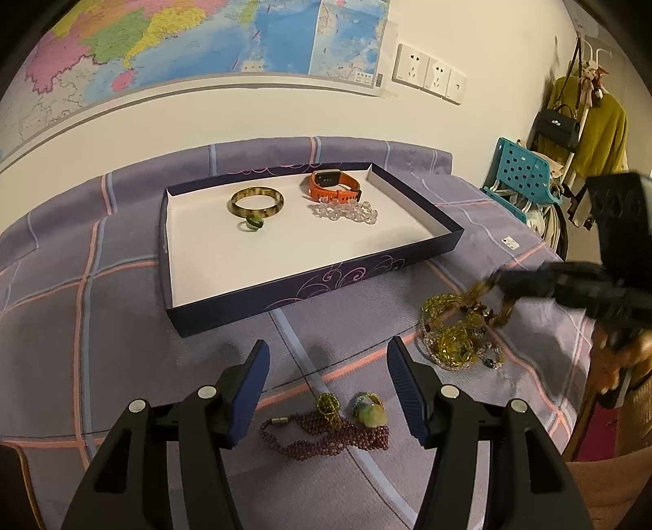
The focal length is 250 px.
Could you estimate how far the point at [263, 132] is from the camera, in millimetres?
336 millimetres

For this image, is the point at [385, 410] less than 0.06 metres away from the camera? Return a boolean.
false

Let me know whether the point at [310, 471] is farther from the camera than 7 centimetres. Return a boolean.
true

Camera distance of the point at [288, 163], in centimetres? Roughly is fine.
37 centimetres

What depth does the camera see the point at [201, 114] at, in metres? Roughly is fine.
0.27 metres

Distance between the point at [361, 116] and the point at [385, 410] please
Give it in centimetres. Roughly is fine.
47 centimetres

